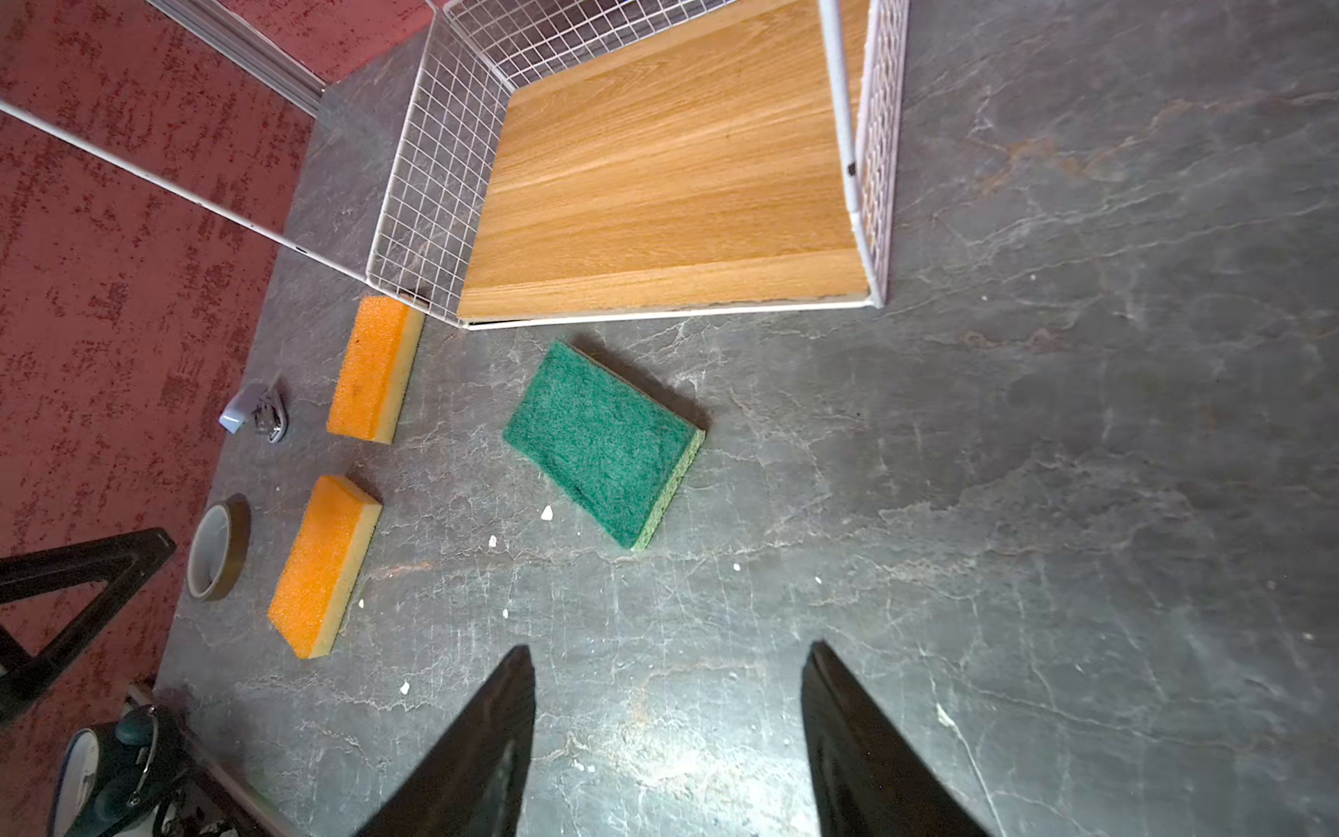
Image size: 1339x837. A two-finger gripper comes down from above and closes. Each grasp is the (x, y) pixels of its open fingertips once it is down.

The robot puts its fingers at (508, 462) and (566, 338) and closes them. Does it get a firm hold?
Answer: No

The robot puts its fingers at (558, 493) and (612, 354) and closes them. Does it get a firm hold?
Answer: Yes

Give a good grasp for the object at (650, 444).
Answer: [[568, 506], [642, 368]]

